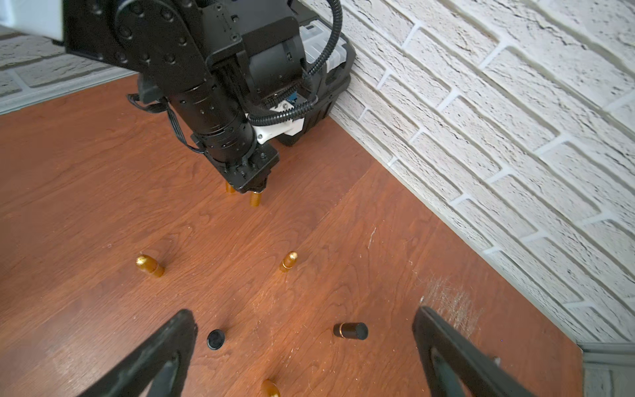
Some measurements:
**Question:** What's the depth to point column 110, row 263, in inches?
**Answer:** I'd estimate 13.1 in.

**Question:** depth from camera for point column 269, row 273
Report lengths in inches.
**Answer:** Somewhere near 15.2 in.

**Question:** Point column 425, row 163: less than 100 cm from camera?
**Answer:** Yep.

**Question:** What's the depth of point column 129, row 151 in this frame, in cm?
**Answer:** Point column 129, row 151 sits about 41.6 cm away.

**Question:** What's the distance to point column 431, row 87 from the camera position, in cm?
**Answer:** Around 45.2 cm.

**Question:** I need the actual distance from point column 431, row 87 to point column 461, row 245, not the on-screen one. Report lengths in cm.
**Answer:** Estimated: 34.4 cm.

